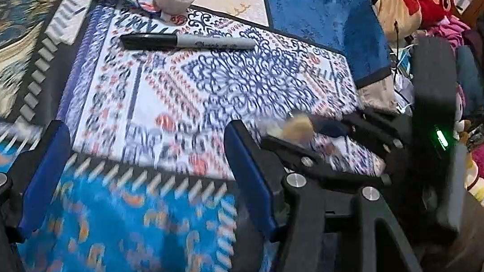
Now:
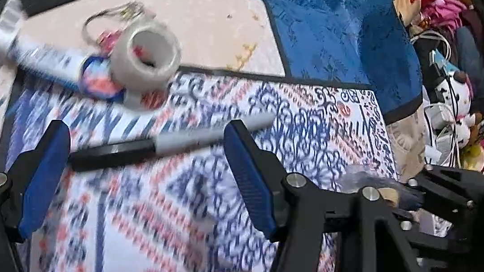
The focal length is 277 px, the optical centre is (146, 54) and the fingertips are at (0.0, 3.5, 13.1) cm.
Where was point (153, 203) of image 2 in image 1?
[171, 73]
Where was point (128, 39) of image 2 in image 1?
out of view
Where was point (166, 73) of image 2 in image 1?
[188, 0]
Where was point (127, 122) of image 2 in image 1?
[161, 28]
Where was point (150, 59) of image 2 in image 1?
out of view
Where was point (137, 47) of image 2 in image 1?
out of view
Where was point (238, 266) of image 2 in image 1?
[223, 128]
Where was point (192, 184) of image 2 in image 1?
[197, 69]
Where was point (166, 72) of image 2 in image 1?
[188, 0]
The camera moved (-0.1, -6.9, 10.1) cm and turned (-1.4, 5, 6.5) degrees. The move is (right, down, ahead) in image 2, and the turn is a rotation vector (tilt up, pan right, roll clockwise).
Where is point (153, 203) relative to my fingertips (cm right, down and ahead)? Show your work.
In image 1: (171, 73)
Lens distortion: too large to triangulate
Depth ≈ 12.8 cm
Right of the camera ≈ 0.3 cm
Down from the camera ≈ 7.7 cm
From the fingertips = (right, down, depth) − fingertips = (0.3, 7.7, 12.8) − (0.0, 3.5, 13.1) = (0.3, 4.2, -0.3) cm
Is that point where the fingertips would close? no
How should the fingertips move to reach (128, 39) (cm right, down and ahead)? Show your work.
In image 1: out of view, so can't triangulate
Depth ≈ 14.7 cm
Right of the camera = (x − centre x) × depth / focal length = (128 − 146) × 14.7 / 277 = -1.0 cm
Down from the camera = (y − centre y) × depth / focal length = (39 − 54) × 14.7 / 277 = -0.8 cm
From the fingertips = (right, down, depth) − fingertips = (-1.0, -0.8, 14.7) − (0.0, 3.5, 13.1) = (-1.0, -4.3, 1.6) cm
Is that point where the fingertips would close? no
